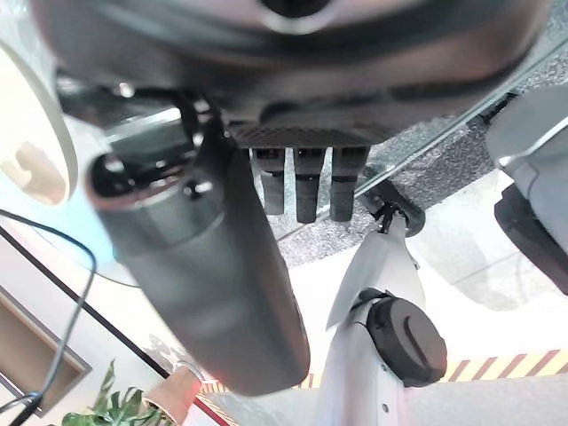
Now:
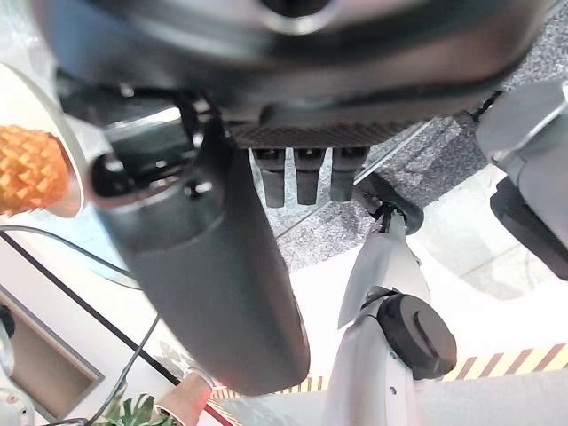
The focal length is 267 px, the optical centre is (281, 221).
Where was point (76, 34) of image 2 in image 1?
on the gripper
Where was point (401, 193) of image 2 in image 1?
[404, 193]
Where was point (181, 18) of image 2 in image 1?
on the gripper
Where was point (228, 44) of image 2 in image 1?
moved
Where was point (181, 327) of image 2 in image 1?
on the gripper
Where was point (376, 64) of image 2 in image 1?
on the gripper
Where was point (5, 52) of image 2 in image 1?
out of view
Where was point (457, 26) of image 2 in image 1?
on the gripper
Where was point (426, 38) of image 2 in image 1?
on the gripper
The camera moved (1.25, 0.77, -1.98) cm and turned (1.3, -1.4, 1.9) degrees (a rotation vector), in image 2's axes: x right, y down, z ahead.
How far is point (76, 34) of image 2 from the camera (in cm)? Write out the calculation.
Match in image 1: it moves with the camera, so can't triangulate
Depth by eye ≈ 4.2 cm
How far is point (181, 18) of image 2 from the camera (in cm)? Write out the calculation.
Match in image 1: it moves with the camera, so can't triangulate
Depth by eye ≈ 4.0 cm
